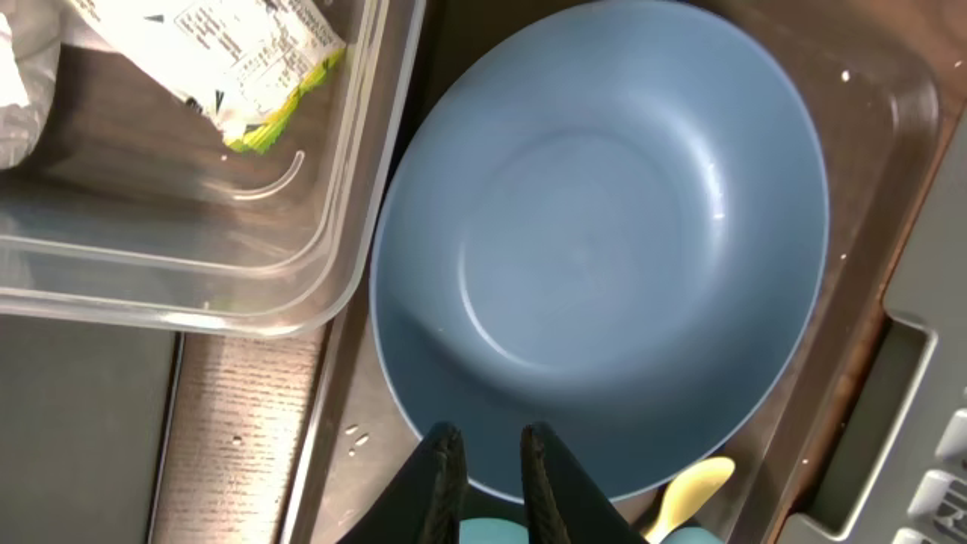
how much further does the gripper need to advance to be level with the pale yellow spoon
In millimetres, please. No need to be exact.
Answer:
134
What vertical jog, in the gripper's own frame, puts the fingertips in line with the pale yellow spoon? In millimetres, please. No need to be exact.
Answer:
165 down
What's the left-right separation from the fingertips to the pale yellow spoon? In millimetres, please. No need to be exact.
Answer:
126 right
